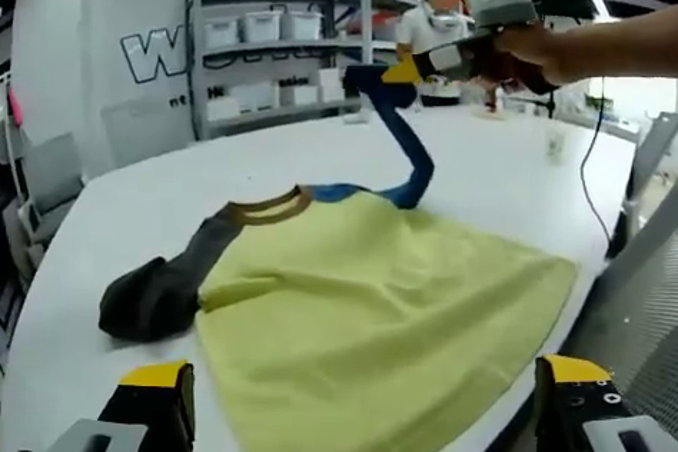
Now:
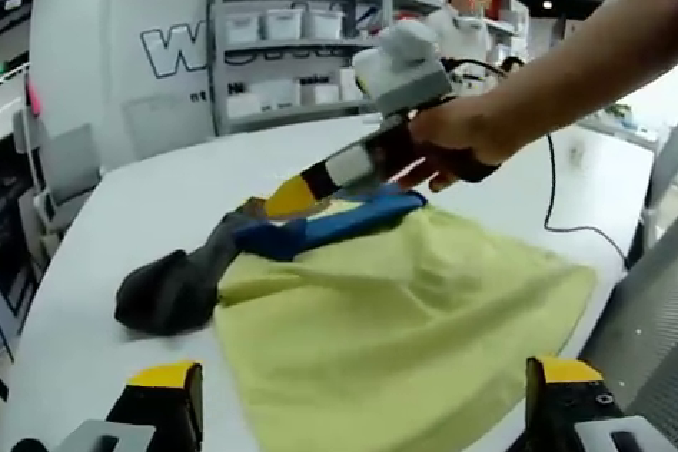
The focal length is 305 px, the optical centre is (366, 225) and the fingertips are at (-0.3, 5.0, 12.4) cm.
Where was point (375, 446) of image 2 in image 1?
[355, 446]
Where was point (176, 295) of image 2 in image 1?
[157, 302]
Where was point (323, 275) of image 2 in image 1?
[301, 278]
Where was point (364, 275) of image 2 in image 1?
[340, 276]
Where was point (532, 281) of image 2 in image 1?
[513, 275]
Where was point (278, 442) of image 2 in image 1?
[260, 444]
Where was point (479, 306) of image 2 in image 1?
[459, 302]
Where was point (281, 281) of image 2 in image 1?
[258, 285]
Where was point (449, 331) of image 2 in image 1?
[428, 327]
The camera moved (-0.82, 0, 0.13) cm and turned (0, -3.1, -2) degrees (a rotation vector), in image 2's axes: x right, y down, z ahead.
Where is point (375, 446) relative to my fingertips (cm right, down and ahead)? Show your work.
In image 1: (355, 446)
Lens distortion: too large to triangulate
Depth ≈ 14.3 cm
Right of the camera ≈ 0.5 cm
Down from the camera ≈ 12.9 cm
From the fingertips = (right, down, depth) - fingertips = (0.5, 12.9, 14.3) - (-0.3, 5.0, 12.4) = (0.8, 7.9, 1.9) cm
Is that point where the fingertips would close? no
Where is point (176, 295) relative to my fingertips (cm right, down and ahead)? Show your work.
In image 1: (157, 302)
Lens distortion: too large to triangulate
Depth ≈ 23.3 cm
Right of the camera ≈ -17.2 cm
Down from the camera ≈ 6.3 cm
From the fingertips = (right, down, depth) - fingertips = (-17.2, 6.3, 23.3) - (-0.3, 5.0, 12.4) = (-16.9, 1.3, 10.9) cm
Is that point where the fingertips would close? no
